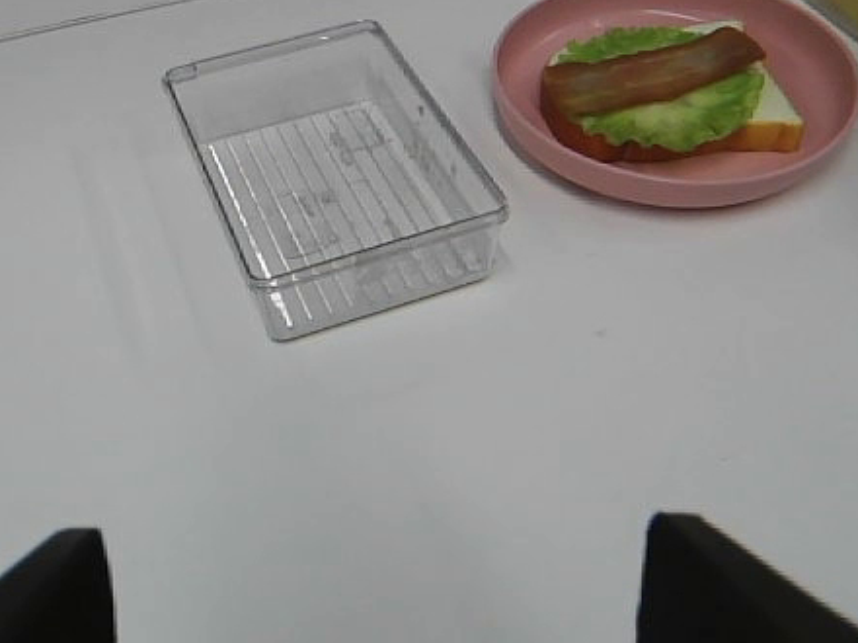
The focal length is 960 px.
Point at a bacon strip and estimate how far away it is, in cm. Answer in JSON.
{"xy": [613, 84], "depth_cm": 55.2}
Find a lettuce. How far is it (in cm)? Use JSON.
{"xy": [708, 113], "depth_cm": 54.0}
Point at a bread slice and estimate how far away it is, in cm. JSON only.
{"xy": [773, 129], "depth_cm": 53.8}
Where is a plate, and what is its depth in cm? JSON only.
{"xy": [812, 65], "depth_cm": 57.9}
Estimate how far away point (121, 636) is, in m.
0.377
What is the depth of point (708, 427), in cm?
43.2
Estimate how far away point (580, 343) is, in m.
0.468
